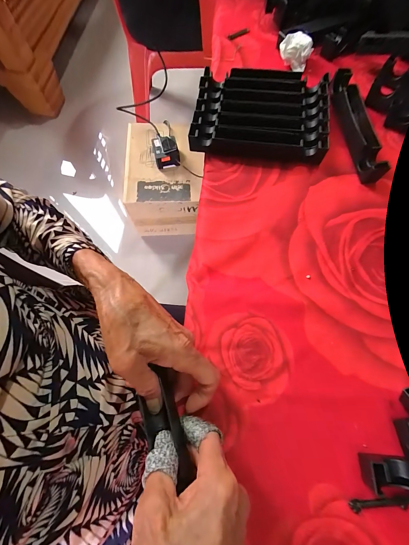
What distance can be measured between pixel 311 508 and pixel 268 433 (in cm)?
6.8

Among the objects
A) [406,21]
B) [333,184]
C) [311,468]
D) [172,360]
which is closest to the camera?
[172,360]

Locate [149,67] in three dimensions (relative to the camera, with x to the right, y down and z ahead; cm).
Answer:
(-18.7, -70.2, 82.8)

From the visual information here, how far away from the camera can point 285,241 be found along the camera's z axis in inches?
12.77

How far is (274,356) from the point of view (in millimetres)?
268

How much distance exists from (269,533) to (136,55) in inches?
44.87

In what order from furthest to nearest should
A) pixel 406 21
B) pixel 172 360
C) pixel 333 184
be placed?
pixel 406 21 > pixel 333 184 > pixel 172 360

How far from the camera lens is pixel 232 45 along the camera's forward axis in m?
0.487

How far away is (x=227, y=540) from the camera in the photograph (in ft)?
0.455

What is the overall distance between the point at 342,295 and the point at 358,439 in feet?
0.490

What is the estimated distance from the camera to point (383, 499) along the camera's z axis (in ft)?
0.724

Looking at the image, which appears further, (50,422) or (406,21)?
(406,21)

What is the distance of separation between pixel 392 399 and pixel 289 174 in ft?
1.019

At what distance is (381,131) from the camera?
1.284 feet

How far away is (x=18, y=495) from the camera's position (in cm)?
18.3

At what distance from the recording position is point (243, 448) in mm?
238

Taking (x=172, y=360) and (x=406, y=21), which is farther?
(x=406, y=21)

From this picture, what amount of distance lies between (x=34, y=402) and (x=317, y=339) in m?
0.283

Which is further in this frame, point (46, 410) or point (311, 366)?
point (311, 366)

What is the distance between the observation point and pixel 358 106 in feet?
1.262

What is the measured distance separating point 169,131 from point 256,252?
708 millimetres

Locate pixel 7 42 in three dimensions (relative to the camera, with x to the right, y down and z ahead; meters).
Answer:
(-0.674, -0.786, 0.828)

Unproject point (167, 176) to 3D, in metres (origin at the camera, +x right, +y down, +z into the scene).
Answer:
(-0.117, -0.303, 0.761)
